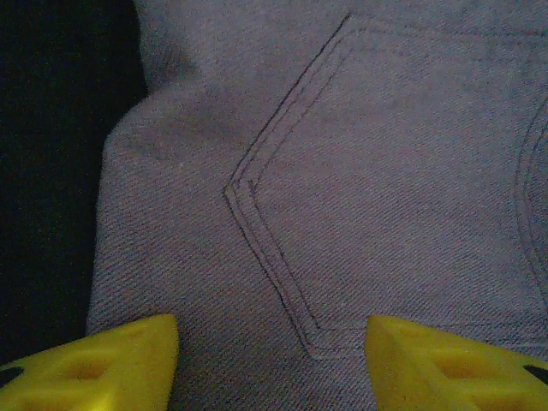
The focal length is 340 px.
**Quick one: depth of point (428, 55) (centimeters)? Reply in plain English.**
The camera sees point (428, 55) at a depth of 12.4 cm.

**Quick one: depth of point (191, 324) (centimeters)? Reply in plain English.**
The camera sees point (191, 324) at a depth of 9.6 cm.

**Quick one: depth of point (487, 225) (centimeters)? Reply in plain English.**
The camera sees point (487, 225) at a depth of 14.0 cm.

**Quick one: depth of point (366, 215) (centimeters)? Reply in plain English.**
The camera sees point (366, 215) at a depth of 12.4 cm.

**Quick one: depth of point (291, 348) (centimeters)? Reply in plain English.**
The camera sees point (291, 348) at a depth of 10.5 cm.

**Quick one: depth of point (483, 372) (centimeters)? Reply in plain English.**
The camera sees point (483, 372) at a depth of 6.6 cm.

